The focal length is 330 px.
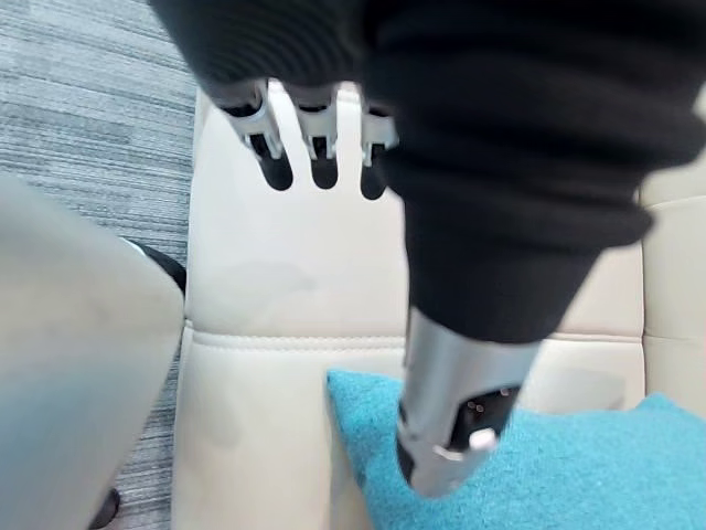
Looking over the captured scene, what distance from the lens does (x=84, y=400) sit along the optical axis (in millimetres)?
110

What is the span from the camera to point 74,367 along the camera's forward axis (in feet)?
0.359

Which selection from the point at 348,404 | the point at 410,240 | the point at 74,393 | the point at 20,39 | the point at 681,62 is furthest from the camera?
the point at 20,39

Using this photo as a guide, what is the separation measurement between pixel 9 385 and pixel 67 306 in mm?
51

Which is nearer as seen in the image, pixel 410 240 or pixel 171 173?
pixel 410 240

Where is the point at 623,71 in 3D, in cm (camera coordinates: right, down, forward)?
(3.2, -2.5, 4.0)

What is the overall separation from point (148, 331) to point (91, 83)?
77.4 cm

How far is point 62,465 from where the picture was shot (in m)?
0.102

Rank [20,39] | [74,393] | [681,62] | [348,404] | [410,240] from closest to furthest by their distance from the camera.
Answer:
1. [681,62]
2. [410,240]
3. [74,393]
4. [348,404]
5. [20,39]

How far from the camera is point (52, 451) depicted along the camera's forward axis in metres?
0.098

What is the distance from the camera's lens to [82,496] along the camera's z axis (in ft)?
0.362

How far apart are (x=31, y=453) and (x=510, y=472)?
7.93 inches

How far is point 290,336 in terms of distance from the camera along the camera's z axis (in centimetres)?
26.3

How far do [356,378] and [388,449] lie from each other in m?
0.054

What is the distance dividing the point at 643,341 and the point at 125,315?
0.550 meters

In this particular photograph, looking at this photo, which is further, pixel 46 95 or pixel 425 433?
pixel 46 95

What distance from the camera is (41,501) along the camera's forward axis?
0.313 ft

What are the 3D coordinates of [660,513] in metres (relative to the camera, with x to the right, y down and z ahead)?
(0.163, 0.130, 0.178)

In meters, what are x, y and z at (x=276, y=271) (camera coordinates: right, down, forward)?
(-0.069, -0.004, 0.268)

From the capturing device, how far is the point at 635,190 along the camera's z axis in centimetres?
5.0

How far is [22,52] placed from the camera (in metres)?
0.601

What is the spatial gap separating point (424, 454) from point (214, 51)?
0.326 ft

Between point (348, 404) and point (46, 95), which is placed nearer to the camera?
point (348, 404)
